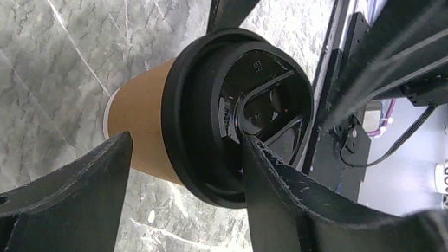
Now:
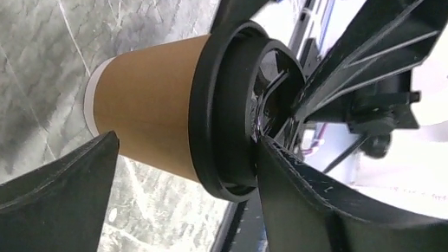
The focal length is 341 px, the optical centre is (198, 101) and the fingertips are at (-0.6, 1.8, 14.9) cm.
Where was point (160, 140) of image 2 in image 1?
[155, 145]
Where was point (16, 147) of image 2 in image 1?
[50, 164]
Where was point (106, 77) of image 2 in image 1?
[120, 93]
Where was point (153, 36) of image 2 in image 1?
[166, 46]
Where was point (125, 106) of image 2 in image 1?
[129, 119]
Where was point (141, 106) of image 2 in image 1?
[137, 117]
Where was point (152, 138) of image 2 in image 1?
[151, 141]
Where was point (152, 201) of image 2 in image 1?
[192, 200]
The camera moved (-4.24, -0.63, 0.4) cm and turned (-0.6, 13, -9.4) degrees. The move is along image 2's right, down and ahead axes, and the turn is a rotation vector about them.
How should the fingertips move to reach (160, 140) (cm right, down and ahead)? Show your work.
In image 1: (155, 145)
Lens distortion: small
With the camera's turn undone = (155, 145) rotated by (0.6, -13, 9.4) degrees = (66, 129)
Parallax in x = 66 − 160 = -94 px
Pixels from centre = 66 − 198 = -132 px
Depth = (focal length × move right − pixels from centre × move ahead) ÷ parallax = (341 × (-4.24) − (-132) × 0.4) ÷ (-94) = (-1445.84 − (-52.8)) ÷ (-94) = -1393.04 ÷ (-94) = 14.8 cm
Right of the camera = (x − centre x) × depth ÷ focal length = (160 − 198) × 14.8 ÷ 341 = -1.6 cm
Down from the camera = (y − centre y) × depth ÷ focal length = (140 − 101) × 14.8 ÷ 341 = 1.7 cm
From the fingertips = (right, down, depth) − fingertips = (-1.6, 1.7, 14.8) − (-0.6, 1.8, 14.9) = (-1.0, -0.1, -0.1) cm
Is that point where the fingertips would close? yes
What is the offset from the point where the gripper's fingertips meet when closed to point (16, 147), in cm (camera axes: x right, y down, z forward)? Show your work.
In image 1: (50, 164)
Lens distortion: small
With the camera's turn undone = (50, 164) rotated by (0.6, -13, 9.4) degrees = (-63, 134)
Parallax in x = -63 − 16 = -79 px
Pixels from centre = -63 − 198 = -261 px
Depth = (focal length × move right − pixels from centre × move ahead) ÷ parallax = (341 × (-4.24) − (-261) × 0.4) ÷ (-79) = (-1445.84 − (-104.4)) ÷ (-79) = -1341.44 ÷ (-79) = 17.0 cm
Right of the camera = (x − centre x) × depth ÷ focal length = (16 − 198) × 17.0 ÷ 341 = -9.1 cm
Down from the camera = (y − centre y) × depth ÷ focal length = (147 − 101) × 17.0 ÷ 341 = 2.3 cm
From the fingertips = (right, down, depth) − fingertips = (-9.1, 2.3, 17.0) − (-0.6, 1.8, 14.9) = (-8.5, 0.5, 2.1) cm
Is that point where the fingertips would close? no
